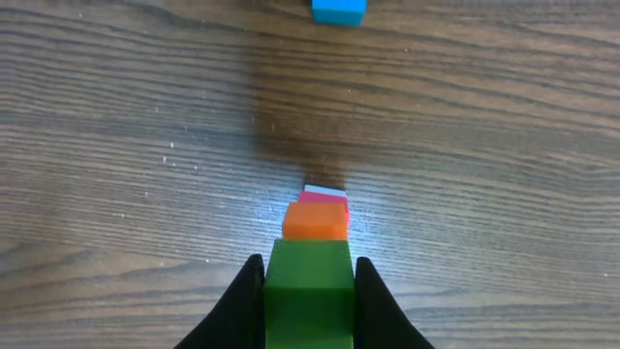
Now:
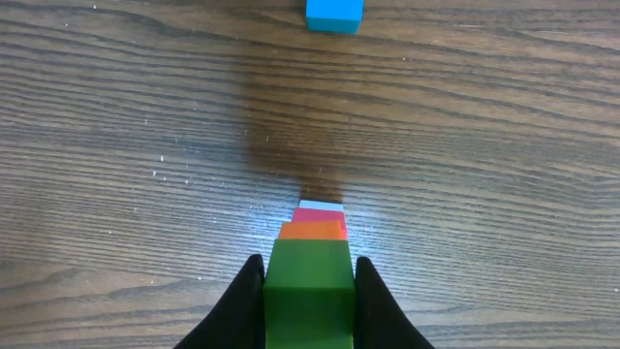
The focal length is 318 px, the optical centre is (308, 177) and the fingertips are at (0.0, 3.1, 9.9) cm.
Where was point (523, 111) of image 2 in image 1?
[520, 101]
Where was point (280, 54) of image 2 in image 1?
[287, 45]
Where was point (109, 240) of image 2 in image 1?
[122, 224]
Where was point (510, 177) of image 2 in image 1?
[506, 166]
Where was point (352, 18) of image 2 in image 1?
[357, 10]
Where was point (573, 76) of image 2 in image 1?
[569, 67]
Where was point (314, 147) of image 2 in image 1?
[318, 135]
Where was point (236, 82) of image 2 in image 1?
[245, 72]
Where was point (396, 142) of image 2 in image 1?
[398, 131]
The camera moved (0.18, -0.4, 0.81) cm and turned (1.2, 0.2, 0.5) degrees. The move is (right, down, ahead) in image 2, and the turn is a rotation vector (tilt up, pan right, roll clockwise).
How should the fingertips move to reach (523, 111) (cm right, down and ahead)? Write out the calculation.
Match in image 1: (520, 101)
Lens distortion: small
Corrected for the turn = (520, 101) rotated by (-1.2, -0.2, -0.5) degrees = (517, 106)
Shift in x = 517 − 523 = -6 px, too small to triangulate
Estimated depth ≈ 17.4 cm
Right of the camera ≈ 11.9 cm
Down from the camera ≈ -3.7 cm
Offset = (right, down, depth) − fingertips = (11.9, -3.7, 17.4) − (0.0, 3.1, 9.9) = (11.9, -6.8, 7.5) cm
Between the fingers? no
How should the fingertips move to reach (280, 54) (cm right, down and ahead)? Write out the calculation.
Match in image 1: (287, 45)
Lens distortion: small
Corrected for the turn = (287, 45) rotated by (-1.2, -0.2, -0.5) degrees = (285, 53)
Shift in x = 285 − 280 = 5 px, too small to triangulate
Estimated depth ≈ 17.4 cm
Right of the camera = (x − centre x) × depth ÷ focal length = (280 − 308) × 17.4 ÷ 318 = -1.5 cm
Down from the camera = (y − centre y) × depth ÷ focal length = (54 − 177) × 17.4 ÷ 318 = -6.7 cm
Offset = (right, down, depth) − fingertips = (-1.5, -6.7, 17.4) − (0.0, 3.1, 9.9) = (-1.5, -9.8, 7.5) cm
Between the fingers? no
